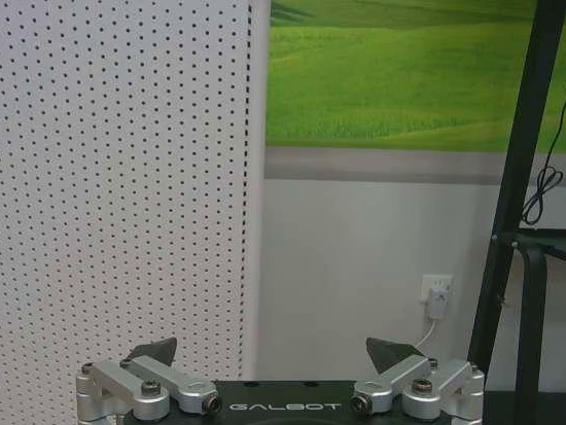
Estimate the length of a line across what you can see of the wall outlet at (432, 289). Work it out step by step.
Actual span ~ 7.8 cm
Opposite edges: (421, 289), (450, 289)
Span in pixels = 450 - 421 = 29 px
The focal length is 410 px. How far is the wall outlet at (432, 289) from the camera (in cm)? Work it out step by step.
Distance from the camera = focal length * actual span / span in pixels = 410 * 7.8 / 29 = 110.3 cm
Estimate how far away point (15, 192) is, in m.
0.572
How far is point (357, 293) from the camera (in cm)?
116.4
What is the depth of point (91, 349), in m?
0.639
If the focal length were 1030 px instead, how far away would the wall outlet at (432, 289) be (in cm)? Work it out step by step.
Distance from the camera = focal length * actual span / span in pixels = 1030 * 7.8 / 29 = 277.0 cm
